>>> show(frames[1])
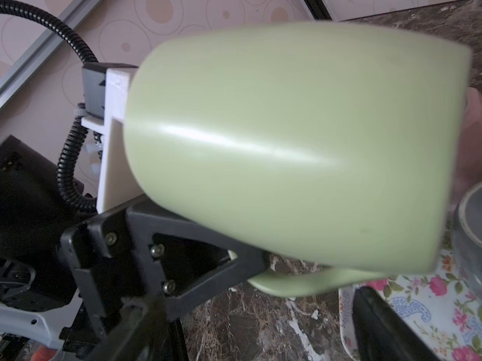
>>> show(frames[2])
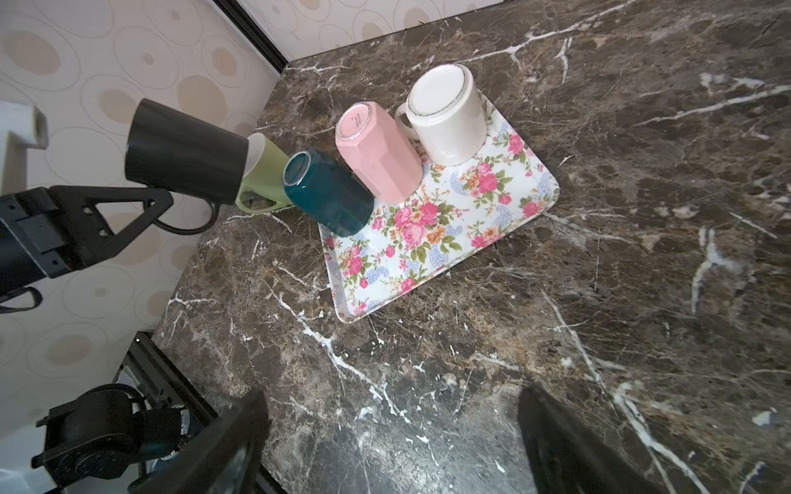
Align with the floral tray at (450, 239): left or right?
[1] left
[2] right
[2] right
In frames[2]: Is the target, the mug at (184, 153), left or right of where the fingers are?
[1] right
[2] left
[2] left
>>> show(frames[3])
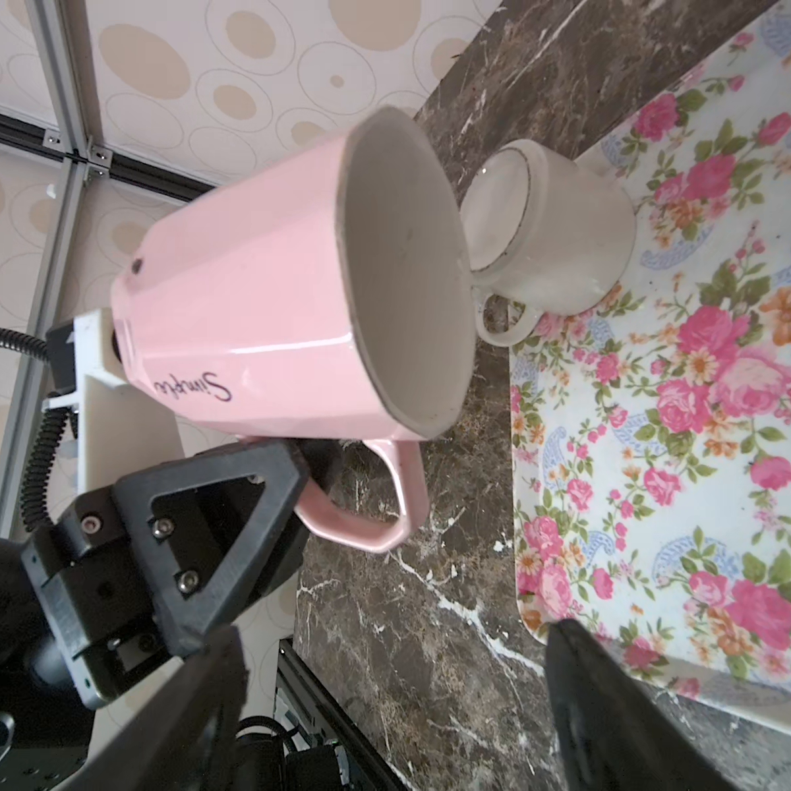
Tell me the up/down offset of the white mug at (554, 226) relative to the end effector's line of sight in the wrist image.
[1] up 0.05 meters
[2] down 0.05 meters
[1] up 0.05 meters
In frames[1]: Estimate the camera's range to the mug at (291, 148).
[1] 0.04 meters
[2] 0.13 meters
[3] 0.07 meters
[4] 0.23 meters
[3] 0.07 meters
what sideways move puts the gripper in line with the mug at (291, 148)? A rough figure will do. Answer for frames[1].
Right 0.01 meters
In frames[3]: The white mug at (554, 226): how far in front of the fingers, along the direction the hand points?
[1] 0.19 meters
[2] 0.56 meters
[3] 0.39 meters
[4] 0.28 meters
[1] 0.19 meters
